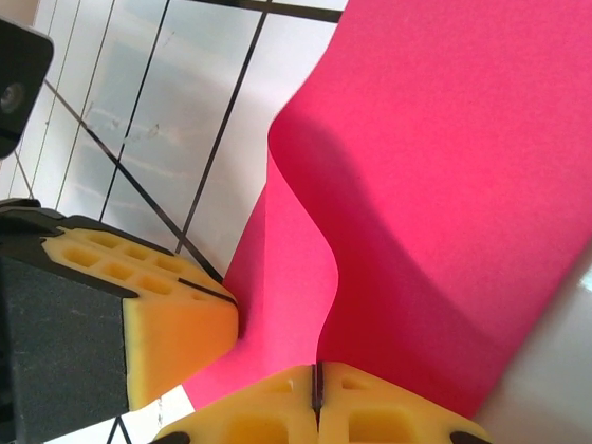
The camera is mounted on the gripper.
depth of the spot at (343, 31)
About 0.129 m.
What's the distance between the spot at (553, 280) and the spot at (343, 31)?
About 0.093 m.
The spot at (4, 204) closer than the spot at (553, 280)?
No.
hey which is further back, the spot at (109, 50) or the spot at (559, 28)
The spot at (109, 50).
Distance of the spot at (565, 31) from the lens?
About 0.083 m.
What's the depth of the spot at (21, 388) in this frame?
About 0.117 m.
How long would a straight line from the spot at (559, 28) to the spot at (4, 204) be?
About 0.184 m.
